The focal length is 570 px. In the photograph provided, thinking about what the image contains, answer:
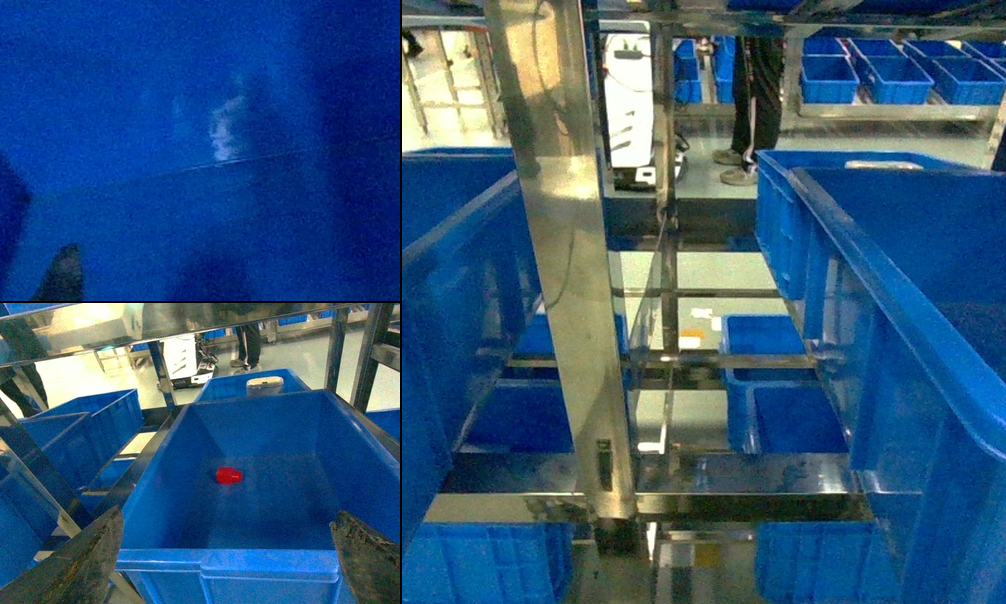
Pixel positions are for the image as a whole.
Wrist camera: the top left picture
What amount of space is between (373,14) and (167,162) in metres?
0.183

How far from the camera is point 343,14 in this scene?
13.94 inches

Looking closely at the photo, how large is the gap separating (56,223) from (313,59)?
0.224 metres

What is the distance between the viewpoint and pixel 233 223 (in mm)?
386

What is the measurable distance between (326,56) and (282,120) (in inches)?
2.27

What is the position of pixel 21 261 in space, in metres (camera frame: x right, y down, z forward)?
(-0.128, 0.080, 0.415)

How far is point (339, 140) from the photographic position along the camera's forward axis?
40.9cm

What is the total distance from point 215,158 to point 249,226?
2.73 inches

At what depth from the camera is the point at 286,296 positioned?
33.4cm

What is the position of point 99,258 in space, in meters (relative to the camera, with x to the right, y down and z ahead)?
(-0.069, 0.075, 0.396)

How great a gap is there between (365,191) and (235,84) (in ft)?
0.378

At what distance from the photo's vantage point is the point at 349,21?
356 mm

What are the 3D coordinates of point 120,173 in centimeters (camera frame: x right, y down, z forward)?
(-6.0, 1.8, 44.3)

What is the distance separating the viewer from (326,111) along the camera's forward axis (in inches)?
15.64

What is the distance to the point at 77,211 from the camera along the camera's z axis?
435mm

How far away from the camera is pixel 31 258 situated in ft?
1.357

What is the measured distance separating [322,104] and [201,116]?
0.284 ft

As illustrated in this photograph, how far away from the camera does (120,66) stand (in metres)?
0.389
